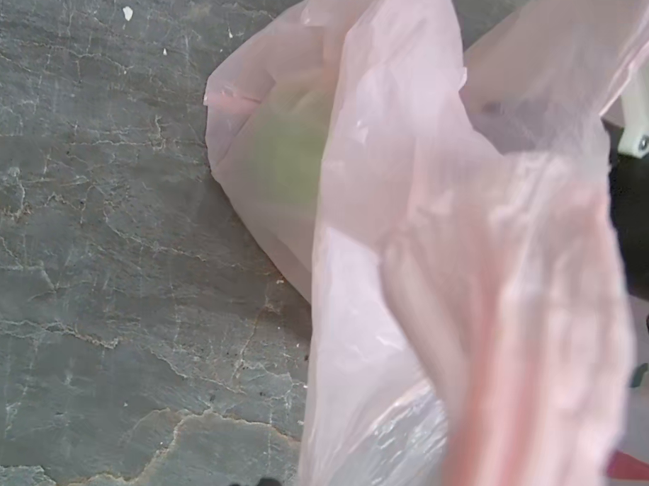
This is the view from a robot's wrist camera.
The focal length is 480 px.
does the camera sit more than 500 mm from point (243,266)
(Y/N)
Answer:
N.
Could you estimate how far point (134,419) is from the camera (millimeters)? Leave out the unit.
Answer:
223
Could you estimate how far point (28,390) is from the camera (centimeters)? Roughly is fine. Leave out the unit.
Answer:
20
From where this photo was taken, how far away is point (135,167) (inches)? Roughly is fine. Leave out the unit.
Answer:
10
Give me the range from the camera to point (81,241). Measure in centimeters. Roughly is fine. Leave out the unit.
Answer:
24
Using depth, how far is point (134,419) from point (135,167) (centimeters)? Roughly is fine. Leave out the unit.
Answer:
13
